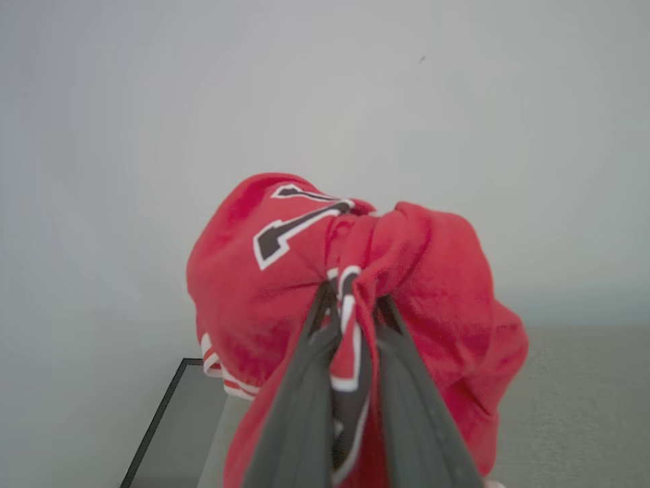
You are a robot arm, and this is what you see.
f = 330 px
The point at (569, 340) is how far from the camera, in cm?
approximately 42.0 cm

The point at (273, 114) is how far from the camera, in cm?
approximately 41.5 cm

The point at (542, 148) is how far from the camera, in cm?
approximately 39.3 cm

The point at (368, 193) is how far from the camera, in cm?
approximately 46.9 cm

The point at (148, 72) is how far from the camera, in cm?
approximately 40.6 cm

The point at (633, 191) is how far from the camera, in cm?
approximately 41.1 cm

